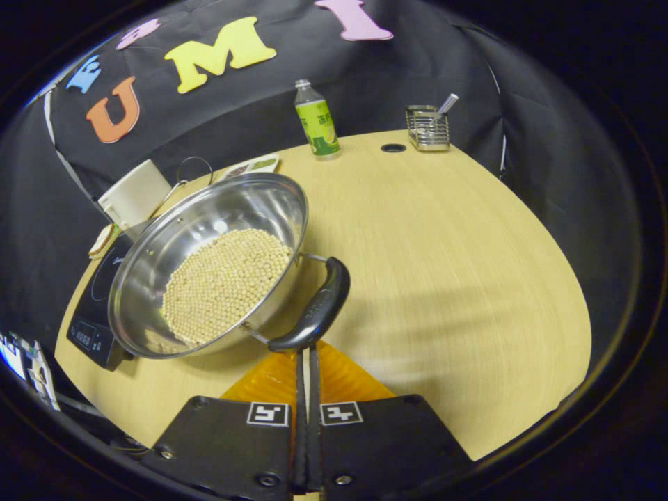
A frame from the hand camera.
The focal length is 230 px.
more distant of the steel pot near column 182, row 258 / the green bottle near column 316, row 120: the green bottle
distance between the small snack tray near column 248, row 167 and the steel pot near column 182, row 258: 13.1 inches
the spot at pixel column 198, row 248 z-depth: 11.5 inches
depth to the wooden table near column 447, row 264: 7.9 inches
range the wooden table near column 447, row 264 to the spot at pixel column 339, row 157: 14.0 inches
the small snack tray near column 248, row 167 depth estimate: 19.6 inches
the spot at pixel column 216, row 164 rearward offset from the spot at pixel column 348, row 97: 5.4 inches
the spot at pixel column 482, row 228 range from camera: 8.7 inches
